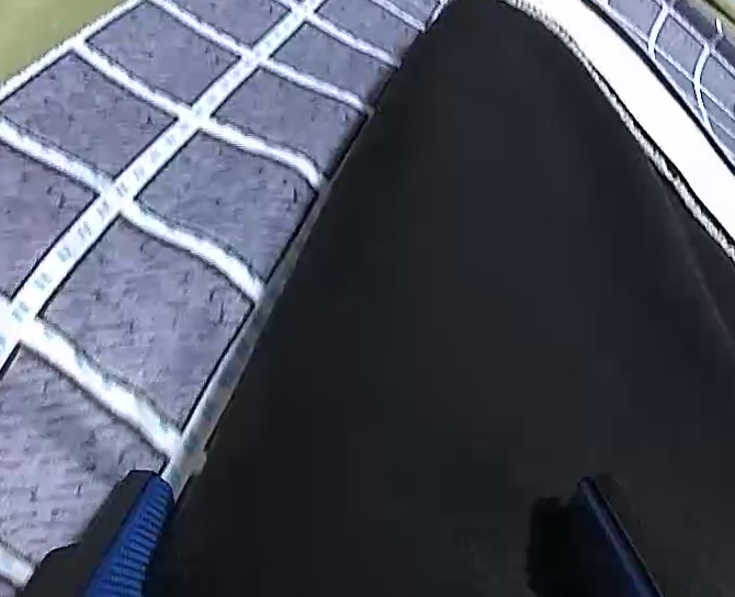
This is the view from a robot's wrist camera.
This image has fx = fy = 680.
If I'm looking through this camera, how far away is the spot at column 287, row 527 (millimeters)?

Depth: 105 millimeters.

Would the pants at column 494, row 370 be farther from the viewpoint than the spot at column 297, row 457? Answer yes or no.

yes

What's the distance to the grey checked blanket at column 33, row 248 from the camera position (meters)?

About 0.122 meters.

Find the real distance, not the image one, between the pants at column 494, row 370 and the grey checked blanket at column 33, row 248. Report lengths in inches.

approx 3.8 inches

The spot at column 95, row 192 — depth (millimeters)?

137 millimeters.

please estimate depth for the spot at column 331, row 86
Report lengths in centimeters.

That's 20.2 centimeters.

